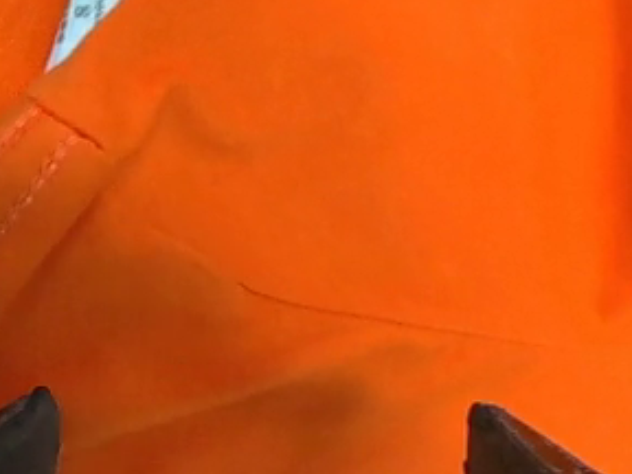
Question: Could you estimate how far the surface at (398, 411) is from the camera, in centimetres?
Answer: around 20.5 centimetres

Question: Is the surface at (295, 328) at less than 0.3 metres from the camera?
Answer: yep

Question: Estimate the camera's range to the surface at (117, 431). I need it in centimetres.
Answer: around 17.3 centimetres

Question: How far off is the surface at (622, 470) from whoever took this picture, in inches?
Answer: around 9.7 inches

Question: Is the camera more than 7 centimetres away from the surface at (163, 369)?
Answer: yep

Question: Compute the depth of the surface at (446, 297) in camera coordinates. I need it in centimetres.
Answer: around 20.8 centimetres

